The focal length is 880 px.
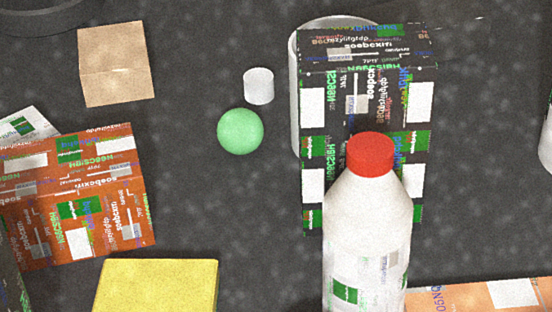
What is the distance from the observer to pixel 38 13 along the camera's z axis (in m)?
0.949

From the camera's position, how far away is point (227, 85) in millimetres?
891

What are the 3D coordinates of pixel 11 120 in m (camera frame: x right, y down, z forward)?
(-0.247, -0.034, 0.819)

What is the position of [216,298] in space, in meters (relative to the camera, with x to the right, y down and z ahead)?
(-0.045, 0.109, 0.672)

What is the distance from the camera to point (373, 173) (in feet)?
1.794

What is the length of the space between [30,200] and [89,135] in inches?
3.17

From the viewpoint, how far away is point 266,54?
93.1cm

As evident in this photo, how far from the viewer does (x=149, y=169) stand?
800 millimetres

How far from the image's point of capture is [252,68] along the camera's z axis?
2.859ft

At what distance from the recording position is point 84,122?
2.806ft

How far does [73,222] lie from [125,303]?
0.277ft

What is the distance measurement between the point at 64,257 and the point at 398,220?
0.292 m

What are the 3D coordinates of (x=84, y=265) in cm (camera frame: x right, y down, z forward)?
(-15.6, 8.9, 71.5)

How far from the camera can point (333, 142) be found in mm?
662

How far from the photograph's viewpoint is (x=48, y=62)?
93.5 cm
